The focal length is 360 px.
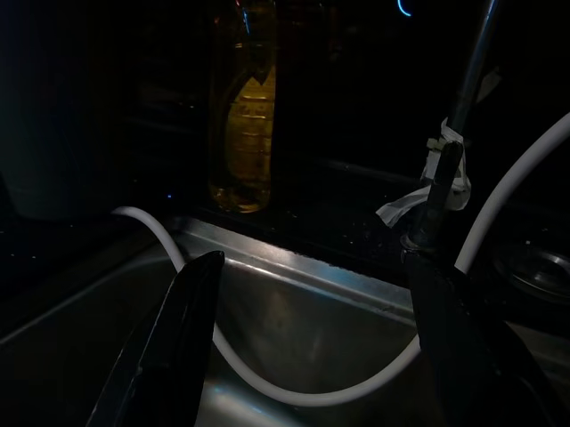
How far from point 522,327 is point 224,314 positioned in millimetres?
273

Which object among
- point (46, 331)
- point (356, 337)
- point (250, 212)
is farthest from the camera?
point (250, 212)

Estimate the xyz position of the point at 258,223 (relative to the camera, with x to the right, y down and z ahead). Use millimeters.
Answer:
(-28, 20, 386)

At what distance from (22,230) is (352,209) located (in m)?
0.319

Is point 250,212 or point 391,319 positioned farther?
point 250,212

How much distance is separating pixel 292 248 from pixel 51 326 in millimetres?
214

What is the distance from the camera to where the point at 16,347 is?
0.262 metres

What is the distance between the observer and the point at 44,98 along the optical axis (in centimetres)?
29.1

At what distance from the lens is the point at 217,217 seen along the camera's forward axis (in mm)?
400

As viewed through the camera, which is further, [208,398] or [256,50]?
[208,398]

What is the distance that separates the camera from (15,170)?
0.316m

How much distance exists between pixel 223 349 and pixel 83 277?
0.460 feet

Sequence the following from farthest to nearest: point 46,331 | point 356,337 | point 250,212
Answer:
point 250,212 > point 356,337 > point 46,331

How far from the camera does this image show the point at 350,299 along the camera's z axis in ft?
1.073

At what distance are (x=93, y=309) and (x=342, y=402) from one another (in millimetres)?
235

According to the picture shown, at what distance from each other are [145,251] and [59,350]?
110 millimetres

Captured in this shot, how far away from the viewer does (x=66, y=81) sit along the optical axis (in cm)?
29.2

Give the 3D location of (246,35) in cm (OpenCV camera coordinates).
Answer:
(-3.5, -15.5, 33.1)

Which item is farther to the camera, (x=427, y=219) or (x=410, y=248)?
(x=410, y=248)

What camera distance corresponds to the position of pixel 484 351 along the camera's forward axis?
68 mm

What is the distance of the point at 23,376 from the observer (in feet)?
0.889

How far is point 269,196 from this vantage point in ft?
1.318

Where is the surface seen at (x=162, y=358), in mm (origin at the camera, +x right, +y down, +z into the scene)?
(-22, 28, 66)
